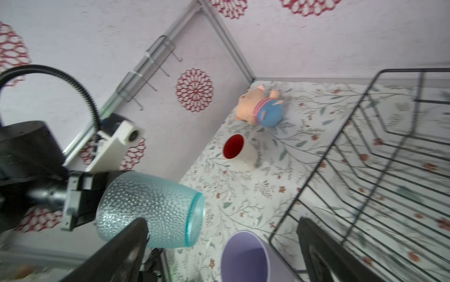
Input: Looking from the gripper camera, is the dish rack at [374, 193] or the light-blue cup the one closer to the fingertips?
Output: the light-blue cup
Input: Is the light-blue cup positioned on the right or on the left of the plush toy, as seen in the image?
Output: left
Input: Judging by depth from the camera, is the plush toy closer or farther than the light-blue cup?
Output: farther
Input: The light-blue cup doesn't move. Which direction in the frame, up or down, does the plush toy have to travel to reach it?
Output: down
